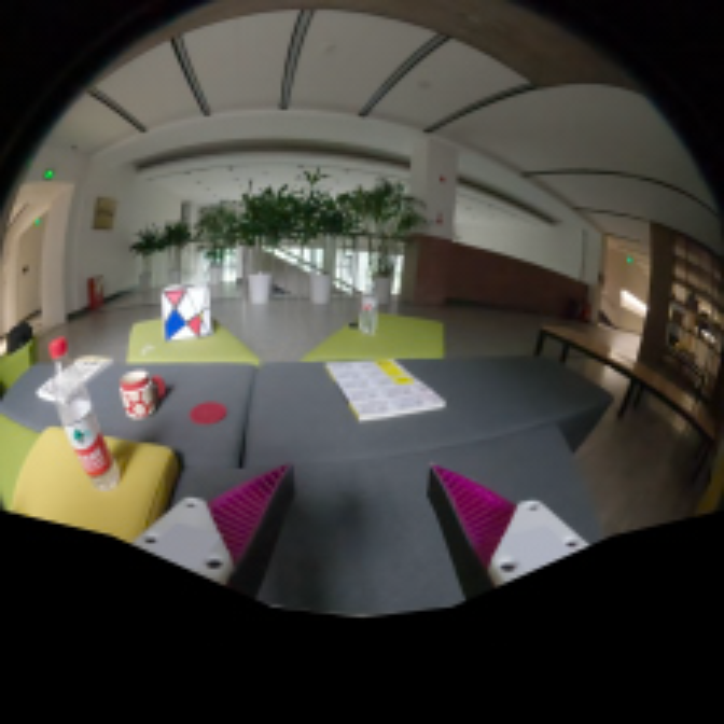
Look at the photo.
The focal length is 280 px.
[request] Point (389, 502) or the red-and-white cup-like container at (137, 392): which one is farther away from the camera? Answer in a sentence.
[reply] Between point (389, 502) and the red-and-white cup-like container at (137, 392), the greater distance from the camera belongs to the red-and-white cup-like container at (137, 392).
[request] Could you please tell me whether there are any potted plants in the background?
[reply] Yes, there are.
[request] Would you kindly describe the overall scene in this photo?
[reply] The photo shows a spacious indoor area with a pale ceiling crossed by dark strips, seen through a wide-angle lens. In front are dark grey padded surfaces with a few everyday items on them, and yellow-green surfaces stand beyond. Leafy greenery, pale walls and a wooden shelf unit can be seen further back.
[request] Let me check the distance from the grey table at (389, 454) to the red-and-white cup-like container at (137, 392). Answer in a sentence.
[reply] The straight-line distance between the grey table at (389, 454) and the red-and-white cup-like container at (137, 392) is 561 mm.
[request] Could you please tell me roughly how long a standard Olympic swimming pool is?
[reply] A standard Olympic swimming pool is 50 metres long.
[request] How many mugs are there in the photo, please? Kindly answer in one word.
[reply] One
[request] Depth estimate for the small red disc at (208, 412), please. Answer in a sentence.
[reply] From where the picture was taken, the small red disc at (208, 412) is about 570 mm away.
